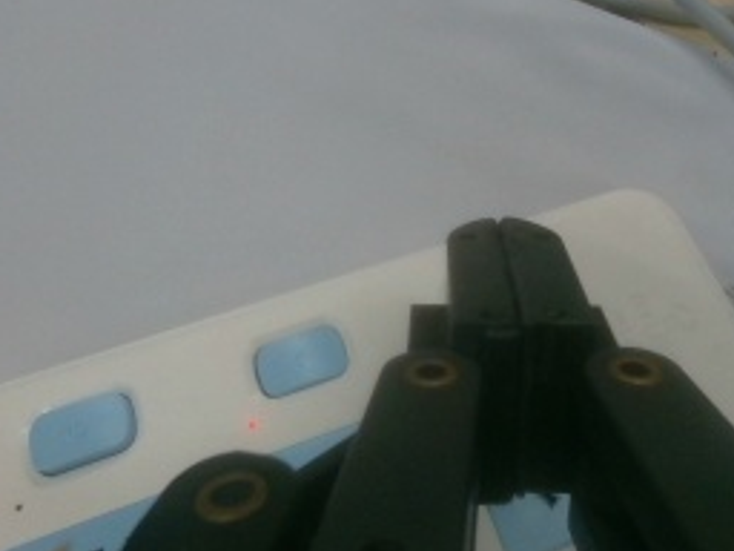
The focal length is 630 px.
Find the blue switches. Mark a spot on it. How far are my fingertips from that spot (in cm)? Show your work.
Where the fingertips would meet: pixel (492, 265), depth ≈ 11.2 cm
Blue switches: pixel (305, 360), depth ≈ 12.6 cm
Forward = object depth − fingertip depth = 12.6 − 11.2 = 1.4 cm
Right of the fingertips ≈ -3.7 cm
Down from the fingertips ≈ 2.0 cm
Distance = √(forward² + right² + down²) = √(1.4² + (-3.7)² + 2.0²) = 4.4 cm
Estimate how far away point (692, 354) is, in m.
0.131
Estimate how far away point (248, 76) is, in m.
0.199
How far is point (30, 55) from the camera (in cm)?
19.7
